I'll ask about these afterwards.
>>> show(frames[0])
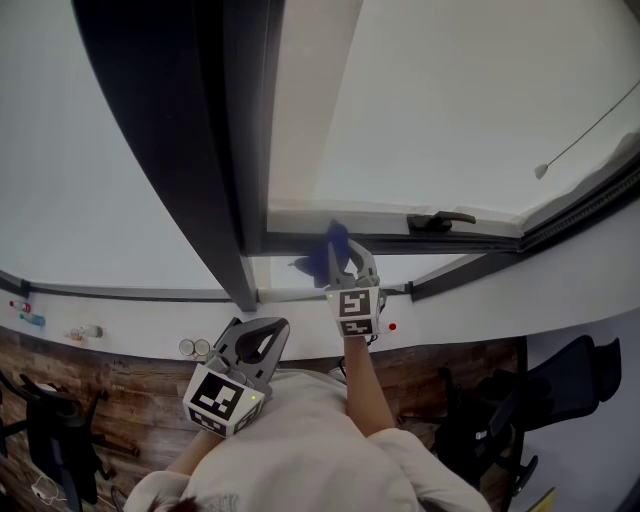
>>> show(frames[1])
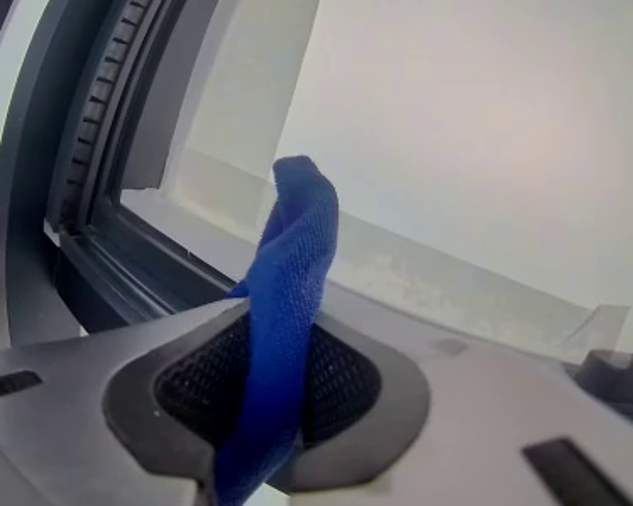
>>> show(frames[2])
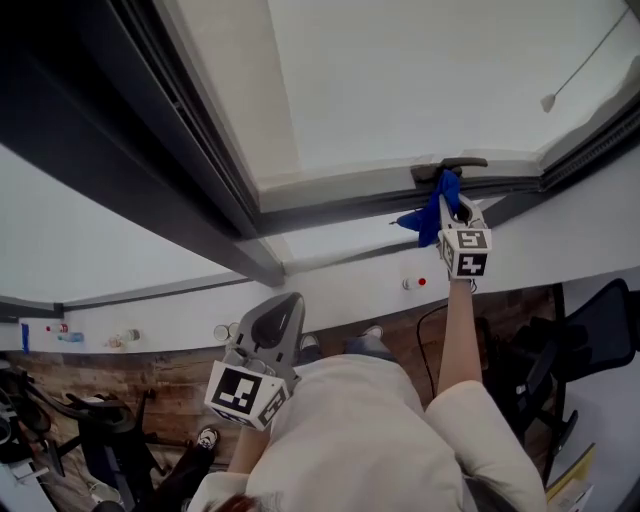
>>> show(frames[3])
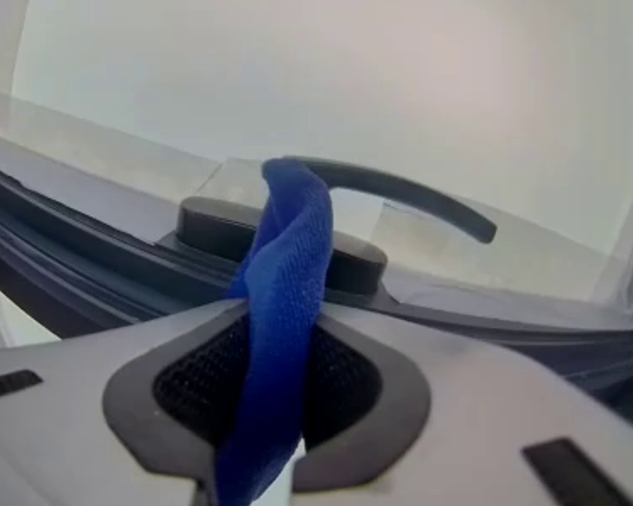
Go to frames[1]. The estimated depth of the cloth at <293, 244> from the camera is 4 in.
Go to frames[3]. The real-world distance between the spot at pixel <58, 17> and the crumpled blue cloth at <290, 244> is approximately 11 in.
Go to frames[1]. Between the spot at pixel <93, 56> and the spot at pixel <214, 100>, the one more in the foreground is the spot at pixel <93, 56>.
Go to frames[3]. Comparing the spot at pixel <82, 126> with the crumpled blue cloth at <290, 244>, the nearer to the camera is the crumpled blue cloth at <290, 244>.
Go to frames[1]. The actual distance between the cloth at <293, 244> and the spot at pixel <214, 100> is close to 6 in.
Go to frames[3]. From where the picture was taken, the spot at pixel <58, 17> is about 3 in away.
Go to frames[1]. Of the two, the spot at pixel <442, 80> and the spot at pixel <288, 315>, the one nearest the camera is the spot at pixel <288, 315>.
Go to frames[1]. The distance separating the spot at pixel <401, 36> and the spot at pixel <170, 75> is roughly 7 in.
